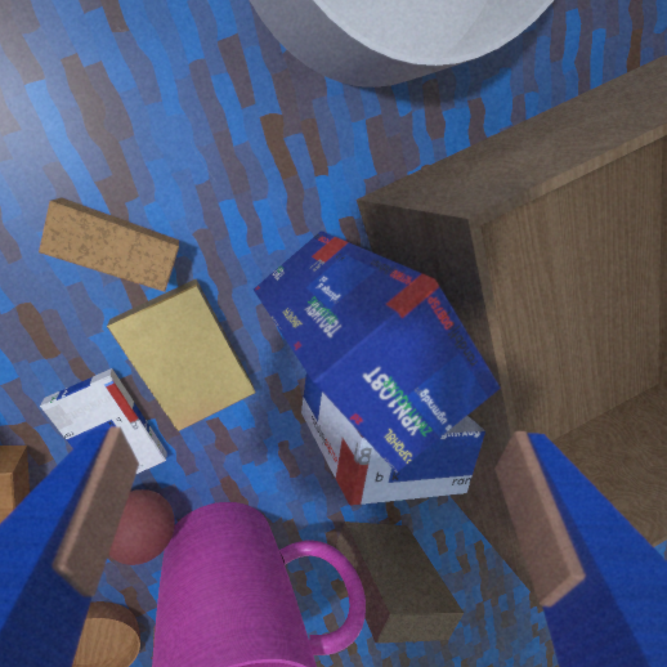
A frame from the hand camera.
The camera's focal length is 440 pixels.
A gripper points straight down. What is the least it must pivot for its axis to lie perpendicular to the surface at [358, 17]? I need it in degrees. 0 degrees
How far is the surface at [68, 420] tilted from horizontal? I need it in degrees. 0 degrees
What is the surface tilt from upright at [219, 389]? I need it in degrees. 90 degrees
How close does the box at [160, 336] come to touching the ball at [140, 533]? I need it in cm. 4.4 centimeters
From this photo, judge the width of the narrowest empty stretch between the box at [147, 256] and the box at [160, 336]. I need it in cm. 0.5 centimeters
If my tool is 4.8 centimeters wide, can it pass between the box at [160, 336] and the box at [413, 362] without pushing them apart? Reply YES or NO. NO
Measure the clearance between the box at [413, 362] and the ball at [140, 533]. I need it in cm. 12.6 centimeters
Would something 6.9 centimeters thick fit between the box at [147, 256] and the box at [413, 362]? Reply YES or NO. NO
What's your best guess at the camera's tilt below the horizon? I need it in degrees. 62 degrees
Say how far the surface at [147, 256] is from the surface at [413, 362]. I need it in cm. 13.5 centimeters
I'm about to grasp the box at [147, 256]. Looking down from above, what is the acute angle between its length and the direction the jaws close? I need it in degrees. 23 degrees
